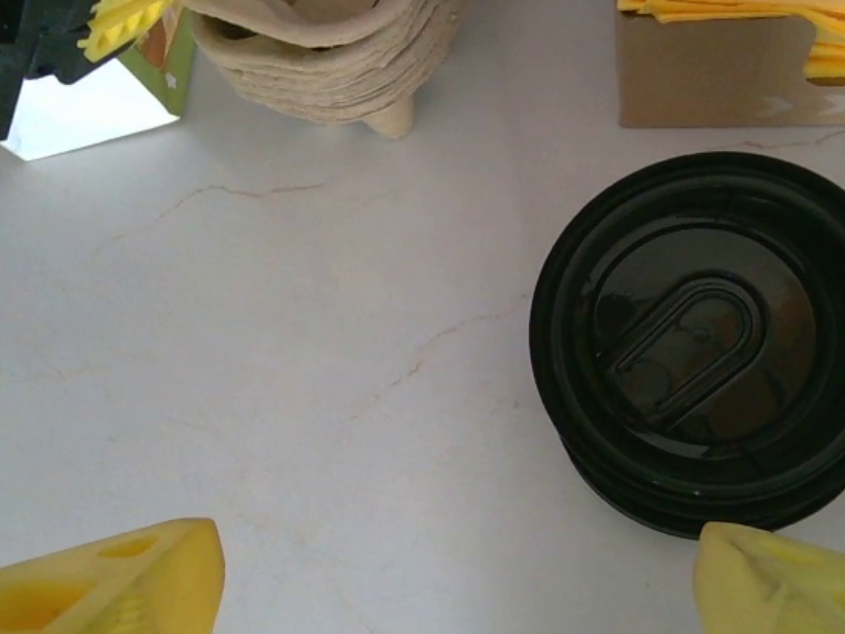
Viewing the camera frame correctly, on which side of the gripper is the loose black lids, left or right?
right
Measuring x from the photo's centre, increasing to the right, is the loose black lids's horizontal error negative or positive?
positive
